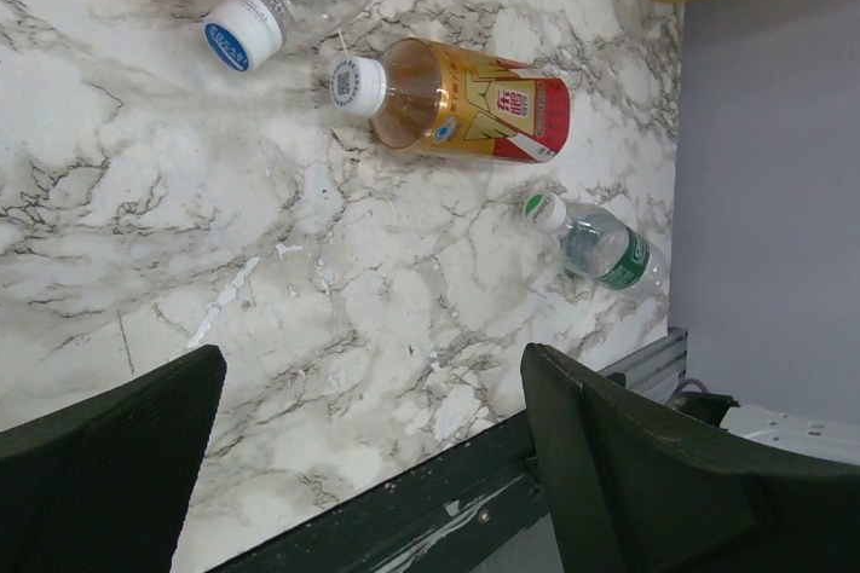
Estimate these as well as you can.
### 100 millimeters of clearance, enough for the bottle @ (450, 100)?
Yep

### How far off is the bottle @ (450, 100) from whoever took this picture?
~29.5 centimeters

